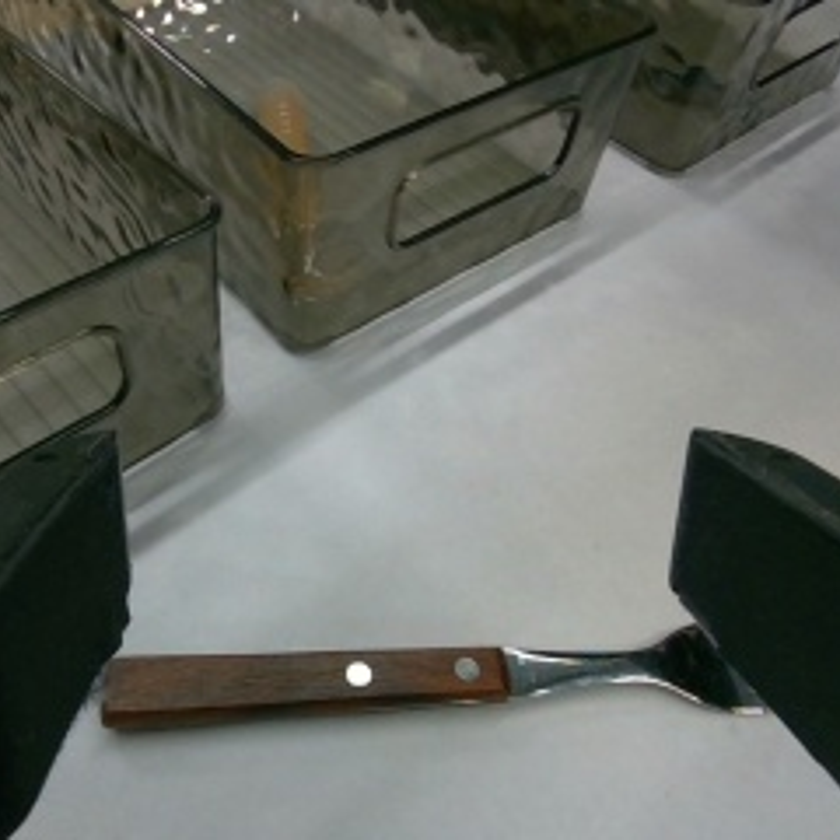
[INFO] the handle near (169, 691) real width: 14 millimetres
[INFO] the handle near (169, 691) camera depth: 181 millimetres
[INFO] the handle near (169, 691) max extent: 97 millimetres
